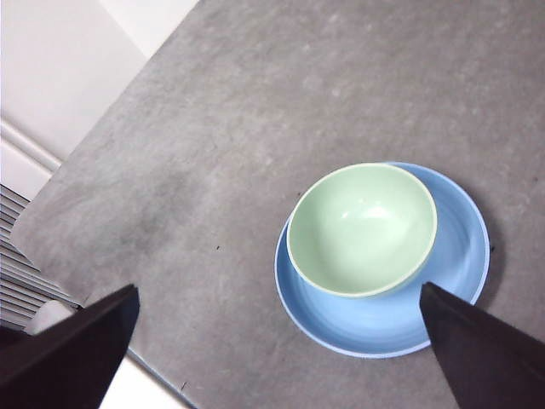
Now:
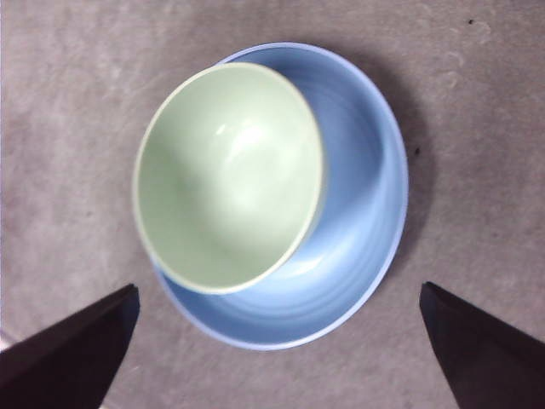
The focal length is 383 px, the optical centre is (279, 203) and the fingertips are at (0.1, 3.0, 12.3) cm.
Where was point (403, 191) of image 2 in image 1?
[483, 267]
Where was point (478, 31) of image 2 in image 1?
[540, 185]
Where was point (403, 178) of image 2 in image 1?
[484, 259]
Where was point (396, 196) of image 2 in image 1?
[478, 270]
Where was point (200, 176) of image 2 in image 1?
[326, 233]
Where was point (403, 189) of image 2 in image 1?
[483, 266]
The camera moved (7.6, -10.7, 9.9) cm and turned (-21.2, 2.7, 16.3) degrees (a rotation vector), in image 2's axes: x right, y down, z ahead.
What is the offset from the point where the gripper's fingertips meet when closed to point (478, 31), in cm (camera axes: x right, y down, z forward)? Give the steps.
Same point in image 1: (540, 185)
Lens distortion: small
Corrected for the turn = (540, 185) rotated by (21.2, -2.7, -16.3) degrees = (508, -43)
Shift in y = -43 − 31 = -74 px
Pixels from centre = -43 − 203 = -246 px
Depth = (focal length × move down − pixels from centre × move ahead) ÷ shift = (383 × (-10.7) − (-246) × 9.9) ÷ (-74) = (-4098.1 − (-2435.4)) ÷ (-74) = -1662.7 ÷ (-74) = 22.5 cm
Right of the camera ≈ 11.6 cm
Down from the camera ≈ -10.0 cm
From the fingertips = (right, down, depth) − fingertips = (11.6, -10.0, 22.5) − (0.1, 3.0, 12.3) = (11.5, -13.0, 10.2) cm
Between the fingers? no
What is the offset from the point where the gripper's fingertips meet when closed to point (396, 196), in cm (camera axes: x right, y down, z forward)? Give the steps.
Same point in image 1: (478, 270)
Lens distortion: small
Corrected for the turn = (478, 270) rotated by (21.2, -2.7, -16.3) degrees = (452, 71)
Shift in y = 71 − 196 = -125 px
Pixels from centre = 71 − 203 = -132 px
Depth = (focal length × move down − pixels from centre × move ahead) ÷ shift = (383 × (-10.7) − (-132) × 9.9) ÷ (-125) = (-4098.1 − (-1306.8)) ÷ (-125) = -2791.3 ÷ (-125) = 22.3 cm
Right of the camera = (x − centre x) × depth ÷ focal length = (396 − 279) × 22.3 ÷ 383 = 6.8 cm
Down from the camera = (y − centre y) × depth ÷ focal length = (196 − 203) × 22.3 ÷ 383 = -0.4 cm
From the fingertips = (right, down, depth) − fingertips = (6.8, -0.4, 22.3) − (0.1, 3.0, 12.3) = (6.7, -3.4, 10.0) cm
Between the fingers? no
